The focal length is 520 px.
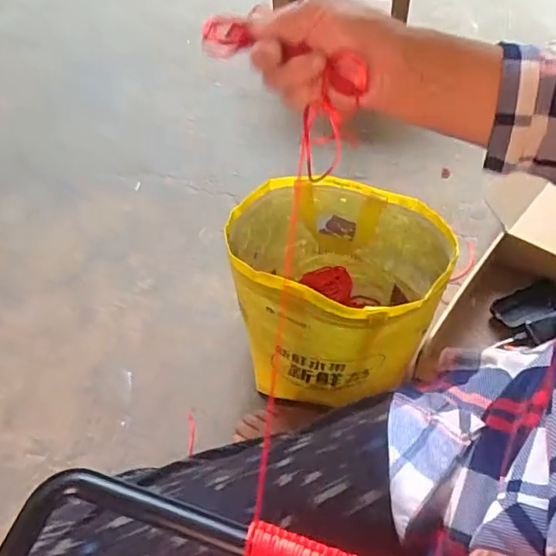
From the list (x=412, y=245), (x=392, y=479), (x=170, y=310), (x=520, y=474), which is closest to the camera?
(x=520, y=474)

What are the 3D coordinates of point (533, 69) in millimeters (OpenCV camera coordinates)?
(177, -145, 360)

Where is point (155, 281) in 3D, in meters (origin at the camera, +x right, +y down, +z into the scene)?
(-0.210, 0.007, 0.903)

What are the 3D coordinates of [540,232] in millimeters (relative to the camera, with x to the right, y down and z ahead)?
(414, -71, 823)

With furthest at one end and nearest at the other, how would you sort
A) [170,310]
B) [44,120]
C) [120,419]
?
1. [44,120]
2. [170,310]
3. [120,419]

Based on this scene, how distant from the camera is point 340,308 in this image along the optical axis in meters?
0.562

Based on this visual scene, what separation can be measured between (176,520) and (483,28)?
1439 mm

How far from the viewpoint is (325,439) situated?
36.0 cm

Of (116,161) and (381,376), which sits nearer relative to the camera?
(381,376)

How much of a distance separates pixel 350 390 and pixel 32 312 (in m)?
0.554

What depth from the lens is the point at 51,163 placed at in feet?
3.755

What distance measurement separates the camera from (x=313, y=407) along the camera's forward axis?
741 mm

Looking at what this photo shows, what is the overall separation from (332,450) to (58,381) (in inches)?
23.56

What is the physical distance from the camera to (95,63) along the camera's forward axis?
1278 millimetres

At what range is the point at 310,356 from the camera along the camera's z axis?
63.9cm

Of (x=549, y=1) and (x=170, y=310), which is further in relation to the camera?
(x=549, y=1)

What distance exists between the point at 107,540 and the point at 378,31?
0.388 m

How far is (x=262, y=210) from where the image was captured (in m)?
0.692

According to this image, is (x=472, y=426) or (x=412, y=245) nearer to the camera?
(x=472, y=426)

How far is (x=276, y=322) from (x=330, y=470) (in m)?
0.298

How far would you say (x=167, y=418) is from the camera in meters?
0.773

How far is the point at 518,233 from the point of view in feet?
2.733

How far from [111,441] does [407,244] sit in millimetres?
501
